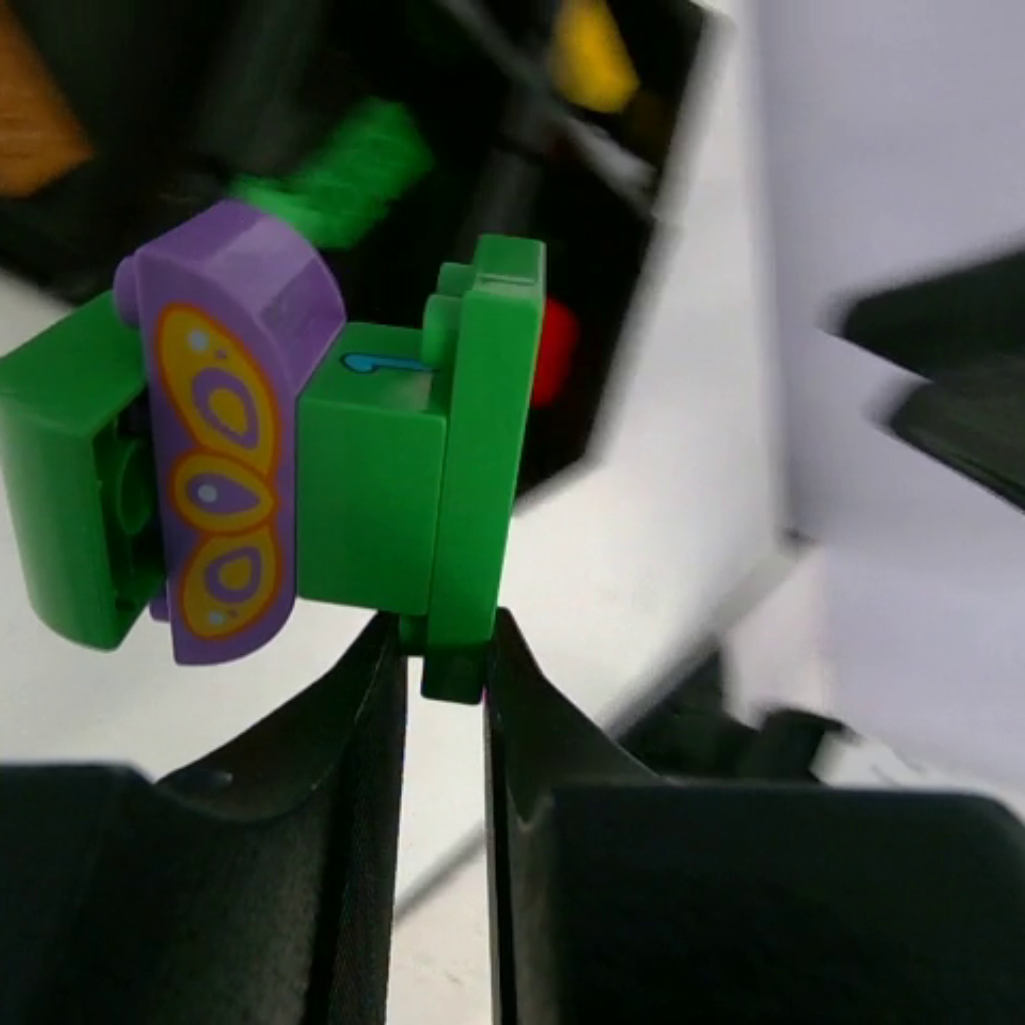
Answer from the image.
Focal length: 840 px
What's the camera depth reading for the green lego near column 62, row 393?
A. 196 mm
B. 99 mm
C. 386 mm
B
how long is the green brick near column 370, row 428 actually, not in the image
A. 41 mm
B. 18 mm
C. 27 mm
A
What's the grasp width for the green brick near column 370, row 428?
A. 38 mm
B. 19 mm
B
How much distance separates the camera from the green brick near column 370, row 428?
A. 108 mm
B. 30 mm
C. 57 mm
A
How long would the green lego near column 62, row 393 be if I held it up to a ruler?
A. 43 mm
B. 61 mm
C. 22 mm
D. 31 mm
A
